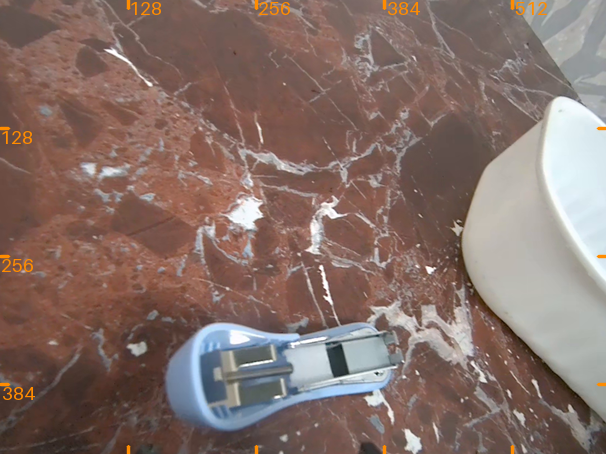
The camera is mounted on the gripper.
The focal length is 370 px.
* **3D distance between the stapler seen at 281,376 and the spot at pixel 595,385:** 20 cm
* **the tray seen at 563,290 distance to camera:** 20 cm
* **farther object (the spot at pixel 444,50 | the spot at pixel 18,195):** the spot at pixel 444,50
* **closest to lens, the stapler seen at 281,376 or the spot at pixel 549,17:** the stapler seen at 281,376
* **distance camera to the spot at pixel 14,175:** 13 cm
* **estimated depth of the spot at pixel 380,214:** 23 cm
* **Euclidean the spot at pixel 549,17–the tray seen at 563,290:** 61 cm
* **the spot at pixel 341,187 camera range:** 23 cm
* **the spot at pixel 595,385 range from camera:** 23 cm
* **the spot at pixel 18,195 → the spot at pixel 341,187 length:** 16 cm
